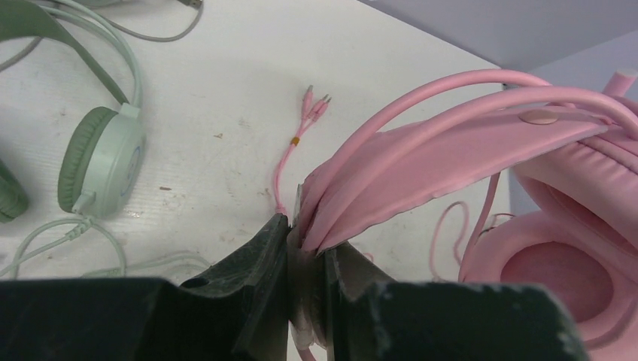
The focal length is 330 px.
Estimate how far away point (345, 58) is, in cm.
53.3
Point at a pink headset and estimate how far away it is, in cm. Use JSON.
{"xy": [581, 153], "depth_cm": 12.2}
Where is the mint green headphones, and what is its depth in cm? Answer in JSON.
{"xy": [104, 150], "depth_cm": 26.6}
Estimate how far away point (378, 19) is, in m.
0.58
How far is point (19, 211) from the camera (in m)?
0.27
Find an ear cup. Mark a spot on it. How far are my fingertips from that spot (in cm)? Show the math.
Where the fingertips would meet: pixel (305, 221), depth ≈ 14.9 cm
Ear cup: pixel (87, 133), depth ≈ 26.4 cm
Ahead = object depth − fingertip depth = 26.4 − 14.9 = 11.5 cm
Right of the fingertips ≈ -18.3 cm
Down from the fingertips ≈ -5.9 cm
Total distance = √(ahead² + right² + down²) = √(11.5² + (-18.3)² + (-5.9)²) = 22.4 cm
